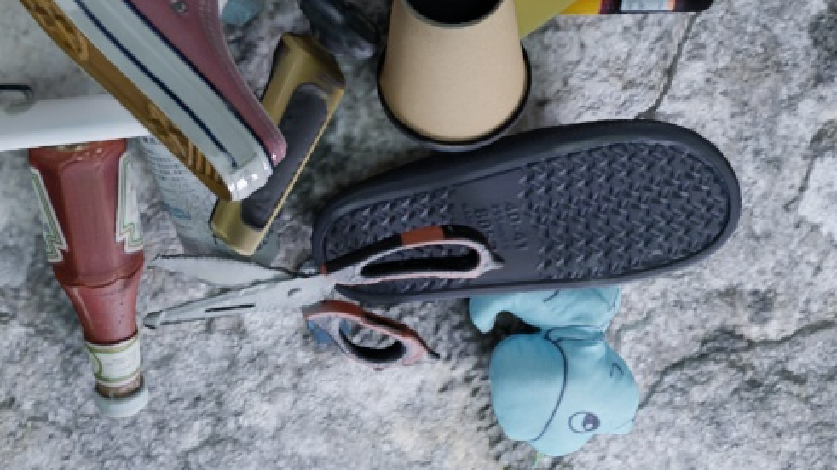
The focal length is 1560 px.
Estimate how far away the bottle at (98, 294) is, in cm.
95.5
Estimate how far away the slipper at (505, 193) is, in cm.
99.7
